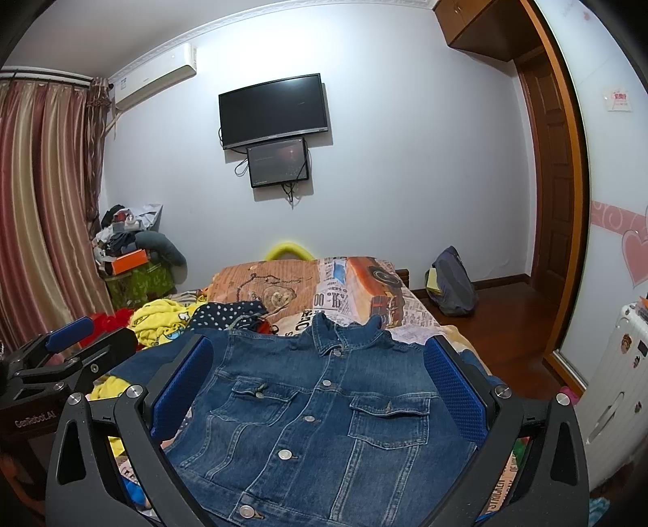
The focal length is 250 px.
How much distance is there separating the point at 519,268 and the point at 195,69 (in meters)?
3.214

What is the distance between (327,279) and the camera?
90.4 centimetres

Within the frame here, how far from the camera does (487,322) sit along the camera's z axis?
1352 mm

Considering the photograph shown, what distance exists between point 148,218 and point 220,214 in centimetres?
62.4

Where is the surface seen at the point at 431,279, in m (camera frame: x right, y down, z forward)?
(0.815, 0.074, 1.627)

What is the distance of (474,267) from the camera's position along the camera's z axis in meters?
1.738

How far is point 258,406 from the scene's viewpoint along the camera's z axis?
379 mm

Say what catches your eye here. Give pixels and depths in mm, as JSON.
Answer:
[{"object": "backpack", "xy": [454, 284], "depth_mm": 1514}]

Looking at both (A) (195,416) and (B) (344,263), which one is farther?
(B) (344,263)

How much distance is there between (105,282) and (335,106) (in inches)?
84.68

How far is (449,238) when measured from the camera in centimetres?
168.3

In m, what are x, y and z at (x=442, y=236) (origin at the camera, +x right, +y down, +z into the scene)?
(0.943, -0.245, 1.680)

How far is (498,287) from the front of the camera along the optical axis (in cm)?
175.0

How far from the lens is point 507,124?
1331 millimetres

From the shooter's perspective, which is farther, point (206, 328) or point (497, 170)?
point (497, 170)

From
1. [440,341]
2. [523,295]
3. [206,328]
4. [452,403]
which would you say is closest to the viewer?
[452,403]

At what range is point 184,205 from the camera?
1723 millimetres

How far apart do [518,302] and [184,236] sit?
271.2cm
